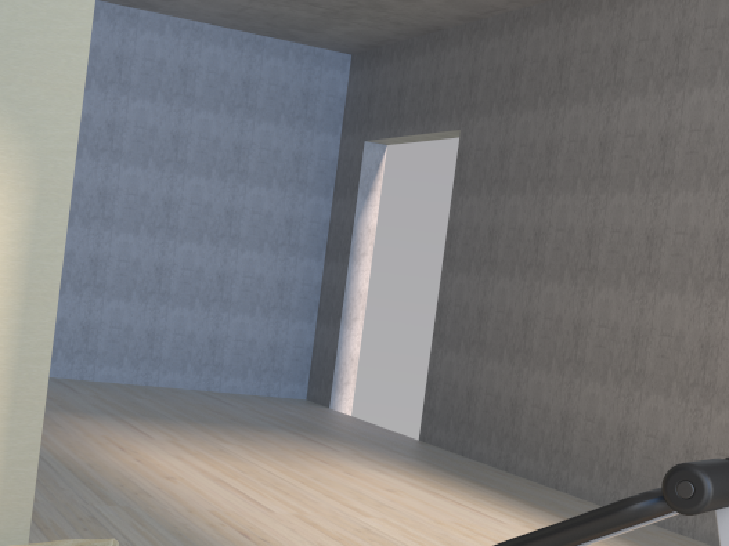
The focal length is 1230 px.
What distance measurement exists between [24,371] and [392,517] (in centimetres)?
207

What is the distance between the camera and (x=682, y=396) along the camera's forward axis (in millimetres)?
5876

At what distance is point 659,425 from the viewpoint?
600cm

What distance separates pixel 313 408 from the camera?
30.1 ft

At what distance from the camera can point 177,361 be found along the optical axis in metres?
9.29

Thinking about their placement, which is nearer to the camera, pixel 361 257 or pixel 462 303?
pixel 462 303

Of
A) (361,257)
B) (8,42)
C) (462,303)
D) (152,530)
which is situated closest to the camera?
(8,42)

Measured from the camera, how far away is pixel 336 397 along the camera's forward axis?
9.39 m

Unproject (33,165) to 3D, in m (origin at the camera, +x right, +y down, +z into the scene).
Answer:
(-0.98, -0.32, 3.60)

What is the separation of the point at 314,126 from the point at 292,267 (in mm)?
1121

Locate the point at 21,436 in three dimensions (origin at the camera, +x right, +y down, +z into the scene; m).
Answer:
(-1.03, 0.49, 3.62)

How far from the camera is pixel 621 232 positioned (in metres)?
6.45

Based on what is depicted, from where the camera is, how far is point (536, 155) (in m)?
7.26

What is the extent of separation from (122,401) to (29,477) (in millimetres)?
4399

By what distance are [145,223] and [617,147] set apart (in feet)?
12.9

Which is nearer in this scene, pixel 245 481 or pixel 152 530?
pixel 152 530

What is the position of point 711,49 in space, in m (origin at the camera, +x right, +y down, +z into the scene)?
(1.66, -1.07, 6.02)

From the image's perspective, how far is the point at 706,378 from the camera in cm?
575

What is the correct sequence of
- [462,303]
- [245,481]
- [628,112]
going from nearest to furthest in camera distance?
[245,481], [628,112], [462,303]

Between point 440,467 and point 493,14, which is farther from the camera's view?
point 493,14

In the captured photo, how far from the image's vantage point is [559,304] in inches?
270

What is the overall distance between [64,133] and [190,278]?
18.7 feet

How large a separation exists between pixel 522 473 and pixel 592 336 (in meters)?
0.95
